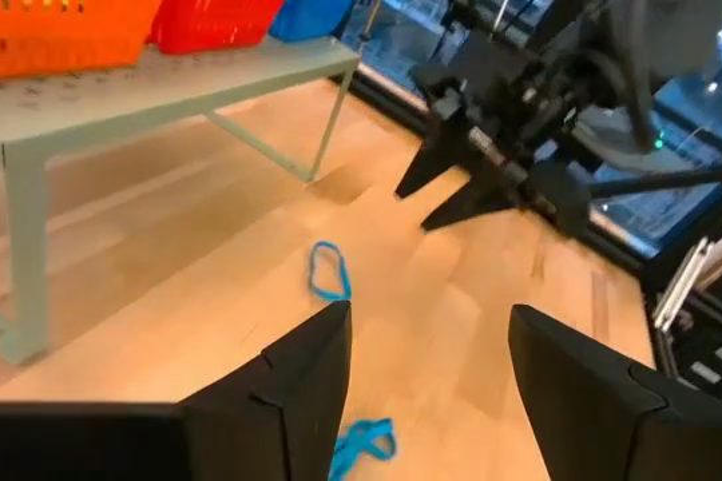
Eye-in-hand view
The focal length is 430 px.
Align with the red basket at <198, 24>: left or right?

Left.

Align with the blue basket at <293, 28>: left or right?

Left.

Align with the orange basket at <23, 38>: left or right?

Left.

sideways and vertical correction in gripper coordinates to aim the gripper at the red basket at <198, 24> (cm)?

Left: 12.2 cm and up: 9.1 cm.

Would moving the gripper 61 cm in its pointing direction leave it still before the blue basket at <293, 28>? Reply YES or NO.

NO.

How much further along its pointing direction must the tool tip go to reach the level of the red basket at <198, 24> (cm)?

Approx. 18.5 cm.

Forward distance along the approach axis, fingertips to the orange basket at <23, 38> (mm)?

Approx. 87 mm.

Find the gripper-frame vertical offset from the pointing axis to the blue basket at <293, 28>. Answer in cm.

Up: 10.0 cm.

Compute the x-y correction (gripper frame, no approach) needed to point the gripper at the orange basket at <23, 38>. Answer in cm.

Left: 15.2 cm and up: 7.4 cm.

